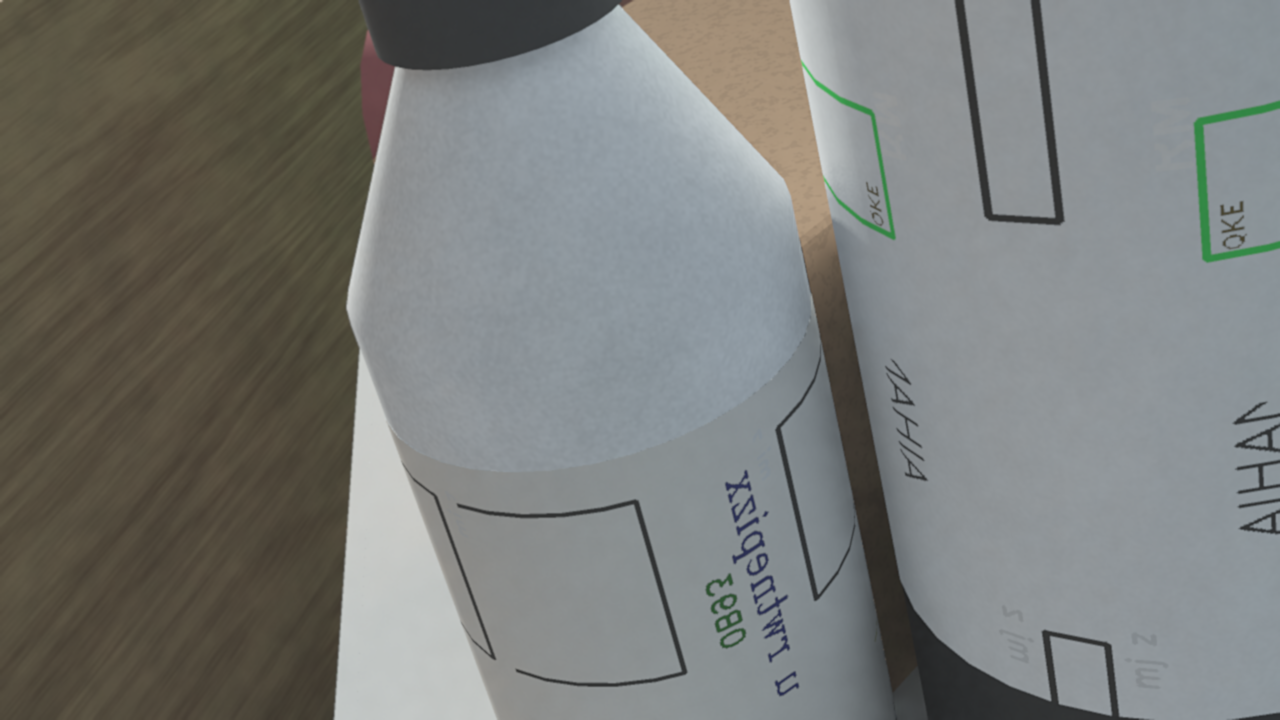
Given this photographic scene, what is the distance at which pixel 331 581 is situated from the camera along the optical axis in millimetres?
1044

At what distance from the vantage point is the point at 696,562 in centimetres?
19.9

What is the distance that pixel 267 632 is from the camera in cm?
97.8

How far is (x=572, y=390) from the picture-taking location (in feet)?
0.60

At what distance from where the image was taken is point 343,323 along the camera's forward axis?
1064 mm

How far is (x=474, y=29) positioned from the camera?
17.7cm

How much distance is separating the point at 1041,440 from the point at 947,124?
0.04m

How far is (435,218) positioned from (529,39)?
0.02 metres

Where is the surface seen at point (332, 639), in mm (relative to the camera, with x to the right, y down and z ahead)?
(-192, 175, 1043)

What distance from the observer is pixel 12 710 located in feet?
2.58

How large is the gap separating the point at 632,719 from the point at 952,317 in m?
0.07

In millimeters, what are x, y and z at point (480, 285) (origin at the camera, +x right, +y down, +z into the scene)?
(-18, -8, 184)

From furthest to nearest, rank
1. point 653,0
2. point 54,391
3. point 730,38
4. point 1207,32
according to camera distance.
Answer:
point 54,391, point 653,0, point 730,38, point 1207,32

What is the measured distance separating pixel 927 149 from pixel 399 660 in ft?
0.56

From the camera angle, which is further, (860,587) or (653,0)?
(653,0)

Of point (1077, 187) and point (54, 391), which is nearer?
point (1077, 187)

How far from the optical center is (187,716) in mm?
907

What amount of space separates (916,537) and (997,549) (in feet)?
0.05

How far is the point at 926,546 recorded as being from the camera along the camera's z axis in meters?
0.21

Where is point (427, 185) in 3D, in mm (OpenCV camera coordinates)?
(-24, -19, 186)

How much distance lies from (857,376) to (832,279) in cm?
1.7

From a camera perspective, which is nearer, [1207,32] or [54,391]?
[1207,32]

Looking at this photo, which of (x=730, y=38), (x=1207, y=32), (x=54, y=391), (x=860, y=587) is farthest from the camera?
(x=54, y=391)
